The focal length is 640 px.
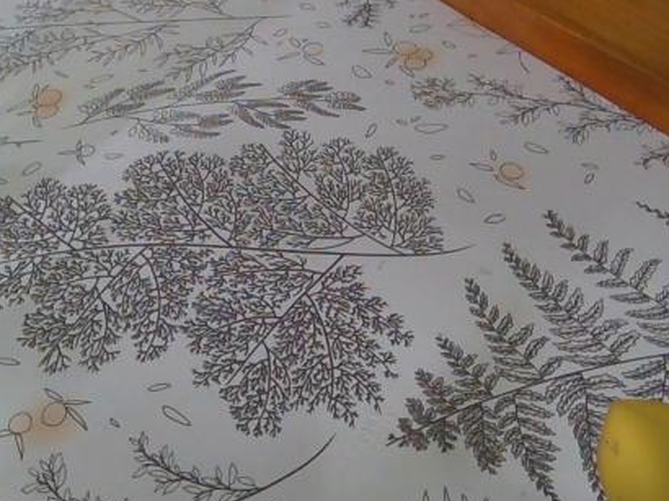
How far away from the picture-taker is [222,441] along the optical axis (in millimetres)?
166

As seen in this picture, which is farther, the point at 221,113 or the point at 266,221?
the point at 221,113

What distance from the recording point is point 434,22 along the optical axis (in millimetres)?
262

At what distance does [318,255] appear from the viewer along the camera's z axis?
0.649 feet

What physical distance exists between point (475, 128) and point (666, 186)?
0.207 ft

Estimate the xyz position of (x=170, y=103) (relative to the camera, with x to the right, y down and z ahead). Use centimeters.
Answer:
(-6.3, -5.6, 23.5)

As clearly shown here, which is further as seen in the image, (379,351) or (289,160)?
(289,160)

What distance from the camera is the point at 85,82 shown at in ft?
0.794

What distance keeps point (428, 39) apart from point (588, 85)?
6.3 cm

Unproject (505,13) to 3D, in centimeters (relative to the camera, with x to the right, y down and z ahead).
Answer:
(6.7, -9.3, 24.9)

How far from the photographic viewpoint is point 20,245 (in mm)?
199

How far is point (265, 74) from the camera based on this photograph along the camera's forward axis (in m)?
0.244

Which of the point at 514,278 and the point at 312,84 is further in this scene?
the point at 312,84

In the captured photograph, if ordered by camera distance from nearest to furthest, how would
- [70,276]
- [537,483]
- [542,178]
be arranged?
1. [537,483]
2. [70,276]
3. [542,178]

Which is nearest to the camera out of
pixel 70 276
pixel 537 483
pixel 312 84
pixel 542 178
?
pixel 537 483

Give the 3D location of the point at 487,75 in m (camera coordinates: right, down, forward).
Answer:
(0.058, -0.066, 0.243)

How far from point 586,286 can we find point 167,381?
0.403ft

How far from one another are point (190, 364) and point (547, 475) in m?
0.095

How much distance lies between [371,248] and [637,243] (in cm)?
8.1

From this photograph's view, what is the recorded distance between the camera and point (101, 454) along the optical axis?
163mm

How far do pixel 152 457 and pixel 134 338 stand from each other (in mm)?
35

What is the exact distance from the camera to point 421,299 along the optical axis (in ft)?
0.625

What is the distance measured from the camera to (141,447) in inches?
6.47
